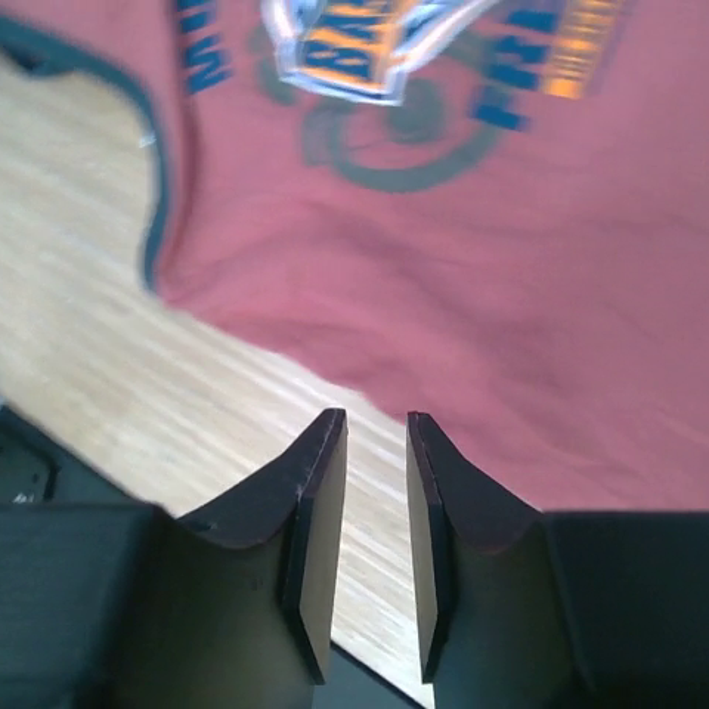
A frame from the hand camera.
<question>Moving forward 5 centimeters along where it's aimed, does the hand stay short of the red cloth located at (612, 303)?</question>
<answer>Yes</answer>
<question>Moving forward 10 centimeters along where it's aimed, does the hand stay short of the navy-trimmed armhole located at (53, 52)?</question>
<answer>Yes</answer>
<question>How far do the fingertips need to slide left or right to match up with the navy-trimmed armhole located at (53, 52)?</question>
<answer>0.201 meters left</answer>
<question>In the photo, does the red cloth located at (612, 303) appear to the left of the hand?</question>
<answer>No</answer>
